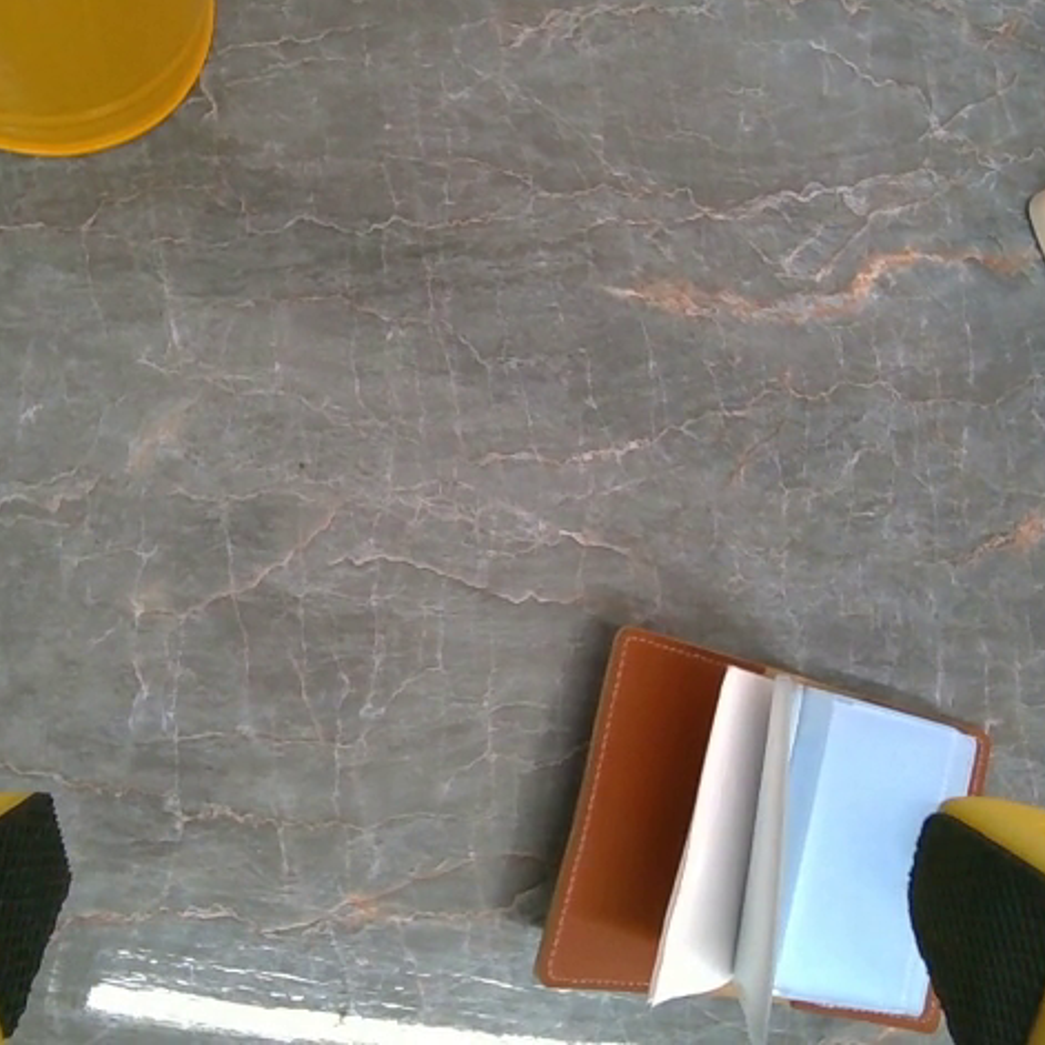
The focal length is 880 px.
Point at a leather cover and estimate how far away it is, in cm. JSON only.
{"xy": [662, 680], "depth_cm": 26.2}
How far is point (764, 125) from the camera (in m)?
0.29
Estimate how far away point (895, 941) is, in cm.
28.7
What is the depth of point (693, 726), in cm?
26.6
